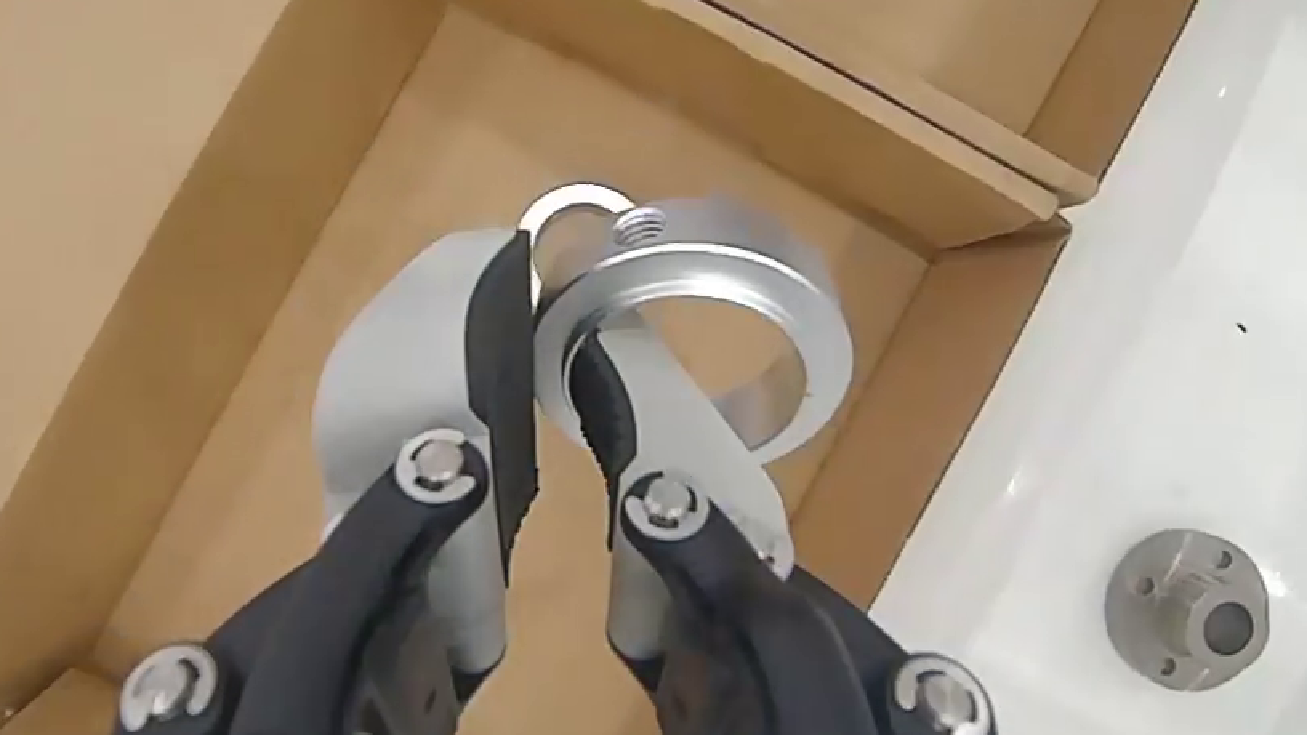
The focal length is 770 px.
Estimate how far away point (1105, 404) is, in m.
0.268
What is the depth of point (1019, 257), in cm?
22.4
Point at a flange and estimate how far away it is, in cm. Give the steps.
Position in the image: (1184, 607)
Endpoints: (1186, 529), (1186, 692)
Span in pixels = 692 - 529 = 163 px
Real span ≈ 5.6 cm
Depth = focal length · real span / span in pixels = 770 · 5.6 / 163 = 26.5 cm
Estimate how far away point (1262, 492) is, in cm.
26.4
